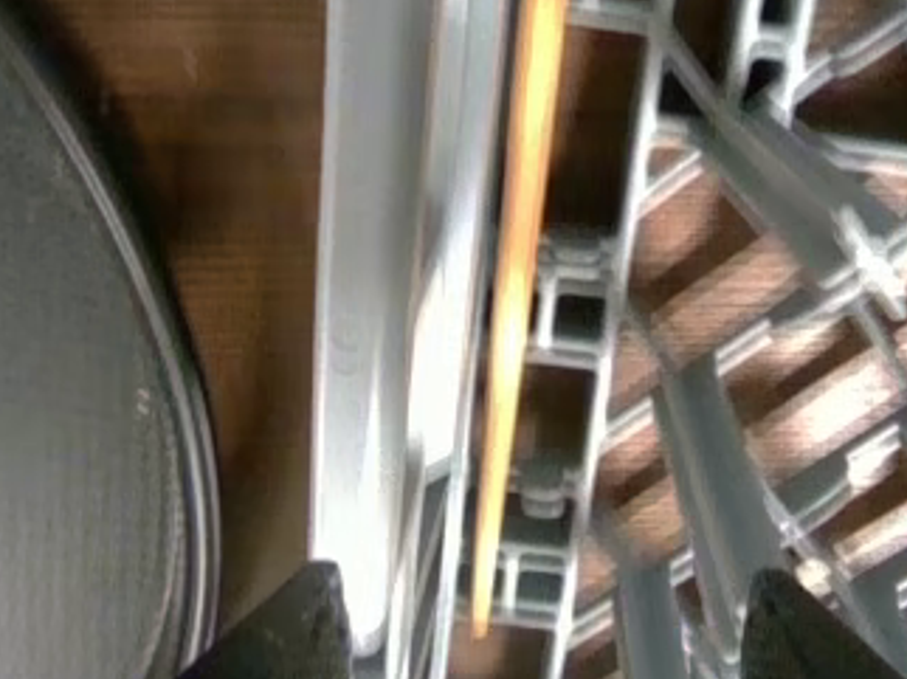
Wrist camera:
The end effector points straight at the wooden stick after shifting 0.2 cm left and 1.0 cm up.
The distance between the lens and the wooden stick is 16.8 cm.
